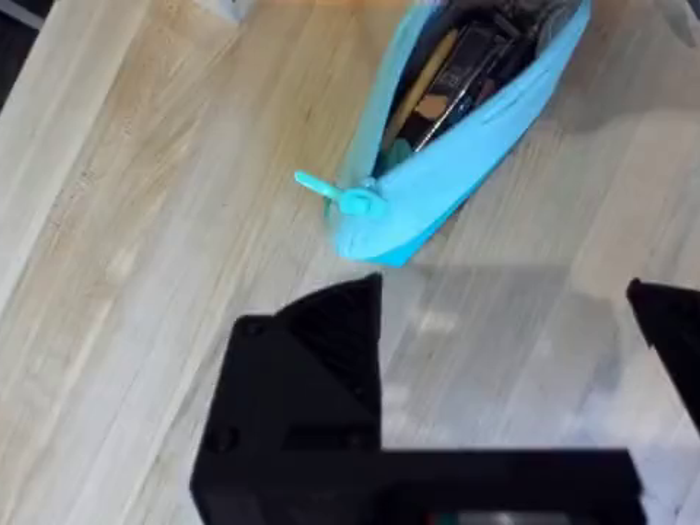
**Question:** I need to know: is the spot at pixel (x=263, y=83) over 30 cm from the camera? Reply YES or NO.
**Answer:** YES

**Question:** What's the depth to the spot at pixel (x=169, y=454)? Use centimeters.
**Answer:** The depth is 43.9 cm.

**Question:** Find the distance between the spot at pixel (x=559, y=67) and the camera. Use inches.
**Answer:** I'd estimate 13.5 in.

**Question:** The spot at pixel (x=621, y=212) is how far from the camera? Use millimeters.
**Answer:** Close to 384 mm.

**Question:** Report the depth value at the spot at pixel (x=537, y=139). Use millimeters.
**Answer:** Roughly 401 mm.

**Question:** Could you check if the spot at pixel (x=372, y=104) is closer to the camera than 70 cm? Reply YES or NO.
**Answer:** YES

